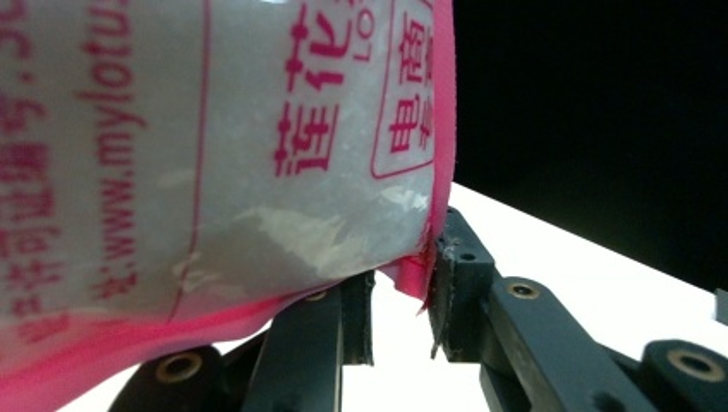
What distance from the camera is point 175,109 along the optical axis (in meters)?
0.04

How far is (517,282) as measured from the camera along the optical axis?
0.07 meters

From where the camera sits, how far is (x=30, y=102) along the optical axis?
0.03 m

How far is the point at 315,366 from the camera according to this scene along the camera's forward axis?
0.176ft

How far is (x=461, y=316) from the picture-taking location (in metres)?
0.08

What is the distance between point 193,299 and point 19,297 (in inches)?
0.75

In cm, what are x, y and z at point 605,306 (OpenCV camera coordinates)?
(16.3, 6.8, 25.0)

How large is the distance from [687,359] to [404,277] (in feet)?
0.17

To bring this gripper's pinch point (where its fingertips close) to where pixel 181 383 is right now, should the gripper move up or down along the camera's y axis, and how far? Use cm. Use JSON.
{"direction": "down", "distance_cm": 1.8}

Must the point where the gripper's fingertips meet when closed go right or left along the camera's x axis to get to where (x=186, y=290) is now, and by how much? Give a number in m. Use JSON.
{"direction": "left", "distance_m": 0.035}

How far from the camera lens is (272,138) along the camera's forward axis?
0.05 meters

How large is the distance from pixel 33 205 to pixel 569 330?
7.3cm

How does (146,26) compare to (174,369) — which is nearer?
(146,26)

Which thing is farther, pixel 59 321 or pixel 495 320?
pixel 495 320

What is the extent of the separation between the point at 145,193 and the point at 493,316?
6.1cm

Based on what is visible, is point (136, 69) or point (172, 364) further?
point (172, 364)

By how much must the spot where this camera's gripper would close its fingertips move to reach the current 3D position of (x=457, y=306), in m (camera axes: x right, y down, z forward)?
(0.010, 0.013, -0.037)

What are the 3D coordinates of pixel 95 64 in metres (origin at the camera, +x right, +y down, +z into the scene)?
(-0.025, -0.013, 0.035)

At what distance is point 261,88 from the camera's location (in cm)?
4.5

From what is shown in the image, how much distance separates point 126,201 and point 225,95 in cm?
1.6

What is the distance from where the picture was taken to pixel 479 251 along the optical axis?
79 mm

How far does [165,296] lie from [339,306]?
1.15 inches

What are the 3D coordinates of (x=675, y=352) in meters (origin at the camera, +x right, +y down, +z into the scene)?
(0.048, 0.023, 0.057)

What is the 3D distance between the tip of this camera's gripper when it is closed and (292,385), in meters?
0.07

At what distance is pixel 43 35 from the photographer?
1.29 inches
